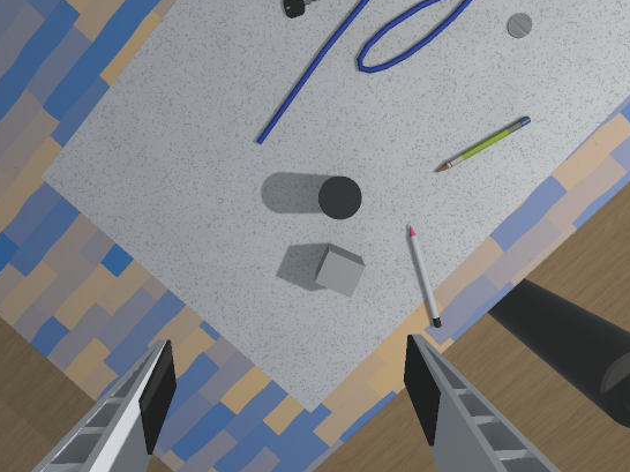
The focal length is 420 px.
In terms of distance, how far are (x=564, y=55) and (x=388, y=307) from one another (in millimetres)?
306

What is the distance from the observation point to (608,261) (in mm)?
1108

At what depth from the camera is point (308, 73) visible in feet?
1.373

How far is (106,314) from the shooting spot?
1.534 ft

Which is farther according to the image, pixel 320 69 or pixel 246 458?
pixel 246 458

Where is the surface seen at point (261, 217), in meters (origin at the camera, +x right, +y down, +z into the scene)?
(-0.058, -0.020, 0.447)

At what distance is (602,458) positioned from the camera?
3.893 feet

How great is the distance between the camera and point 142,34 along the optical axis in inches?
16.65

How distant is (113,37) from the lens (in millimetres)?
424

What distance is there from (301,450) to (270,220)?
0.270m

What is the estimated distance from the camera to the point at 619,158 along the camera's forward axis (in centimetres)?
43.0

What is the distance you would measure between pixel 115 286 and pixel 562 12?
542 millimetres

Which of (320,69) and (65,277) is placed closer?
(320,69)

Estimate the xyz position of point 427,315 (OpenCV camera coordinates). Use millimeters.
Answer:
(122, 87, 458)

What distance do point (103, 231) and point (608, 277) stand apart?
1203mm

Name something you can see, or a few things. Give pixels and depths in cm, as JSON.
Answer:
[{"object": "coin", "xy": [519, 25], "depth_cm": 41.1}, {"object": "pen", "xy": [425, 278], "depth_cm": 44.4}, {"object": "key", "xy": [300, 2], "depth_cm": 41.1}, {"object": "block", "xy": [339, 270], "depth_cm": 40.2}, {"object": "cylinder", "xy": [339, 197], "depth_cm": 37.4}, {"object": "pencil", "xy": [486, 143], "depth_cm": 42.3}]

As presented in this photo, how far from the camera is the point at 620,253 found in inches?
43.47
